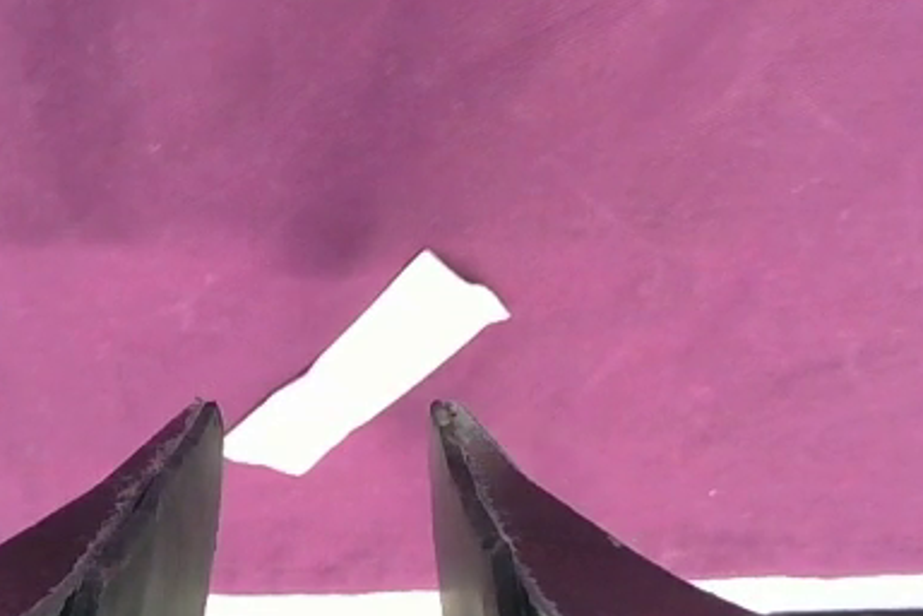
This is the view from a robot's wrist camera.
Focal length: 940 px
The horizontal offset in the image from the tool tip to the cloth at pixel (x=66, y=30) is 1.6 in left.
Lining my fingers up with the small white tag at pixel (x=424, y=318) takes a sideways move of 0.7 in right.
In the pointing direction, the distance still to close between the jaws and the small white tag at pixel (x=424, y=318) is 1.3 in.
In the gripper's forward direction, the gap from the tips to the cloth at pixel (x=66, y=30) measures 1.9 in.
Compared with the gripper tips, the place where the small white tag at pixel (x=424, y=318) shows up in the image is higher.
